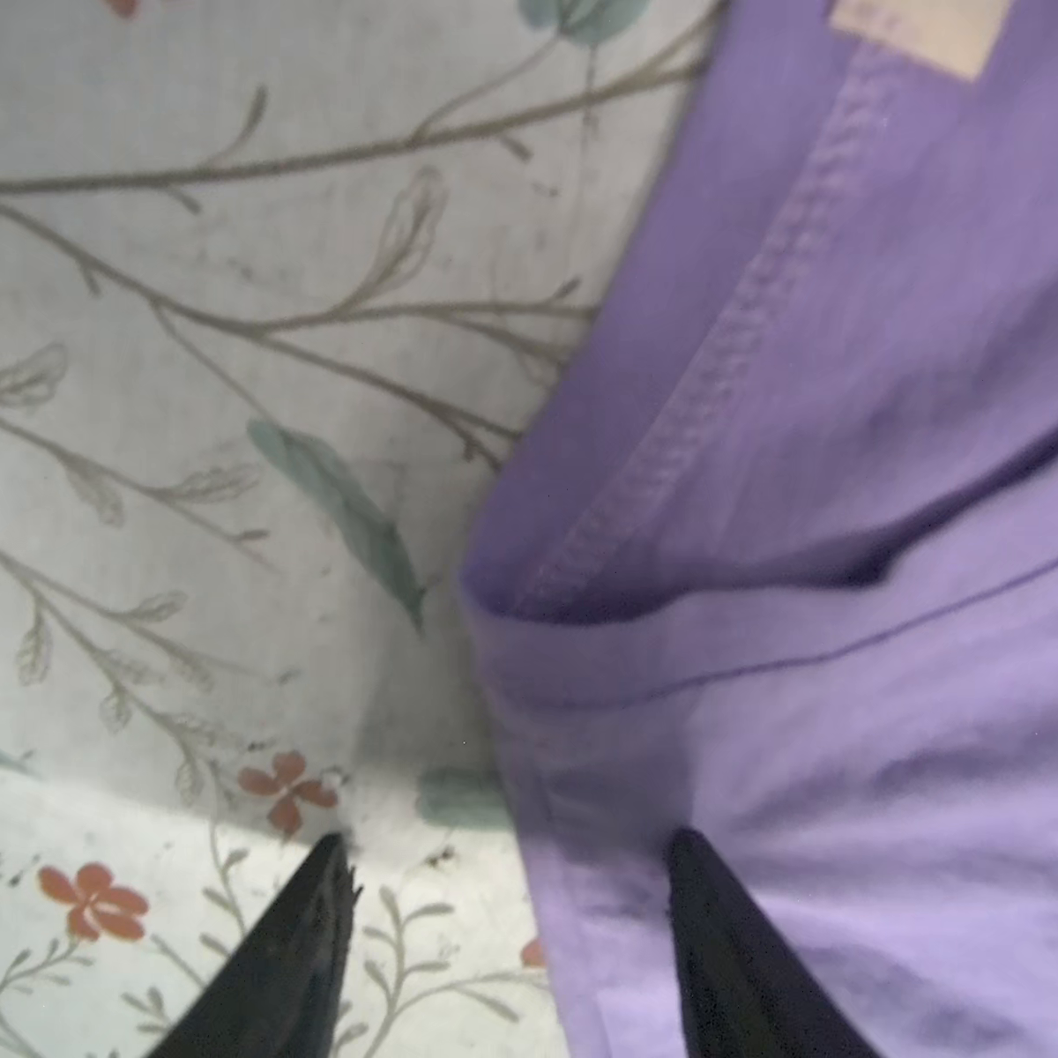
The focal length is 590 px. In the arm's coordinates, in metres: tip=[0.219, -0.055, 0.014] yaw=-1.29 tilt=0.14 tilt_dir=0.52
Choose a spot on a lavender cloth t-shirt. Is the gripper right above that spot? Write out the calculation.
Lavender cloth t-shirt: pixel (908, 567)
Spot straight below the gripper: (502, 843)
Gap right in the picture ≈ 0.052 m
Gap up in the picture ≈ 0.051 m
Picture right, in the arm's axes = (cos(yaw), sin(yaw)) = (cos(-1.29), sin(-1.29)) = (0.277, -0.961)
Picture up, in the arm's axes = (-sin(yaw), cos(yaw)) = (0.961, 0.277)
Move = gap right × picture right + gap up × picture up = 0.052 × (0.277, -0.961) + 0.051 × (0.961, 0.277) = (0.063, -0.036) m
Goal = tip + move = (0.219, -0.055) + (0.063, -0.036) = (0.282, -0.091) m
Length of the move = √(0.063² + (-0.036)²) = 0.073 m
Lined up (within 0.02 m)? 0.073 ≥ 0.02, so no
